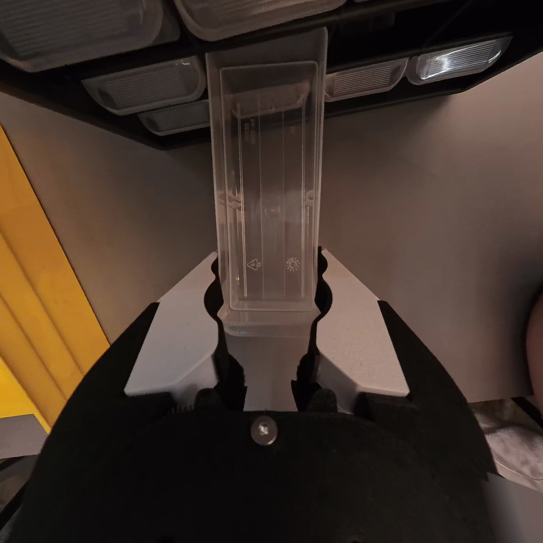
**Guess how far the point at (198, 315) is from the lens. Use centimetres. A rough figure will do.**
9 cm

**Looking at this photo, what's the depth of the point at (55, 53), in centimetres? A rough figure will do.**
7 cm

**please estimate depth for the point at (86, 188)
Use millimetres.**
221 mm

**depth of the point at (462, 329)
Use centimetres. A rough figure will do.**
27 cm

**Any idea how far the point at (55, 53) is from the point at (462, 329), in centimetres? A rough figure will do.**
38 cm

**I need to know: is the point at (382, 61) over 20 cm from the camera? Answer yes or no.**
no

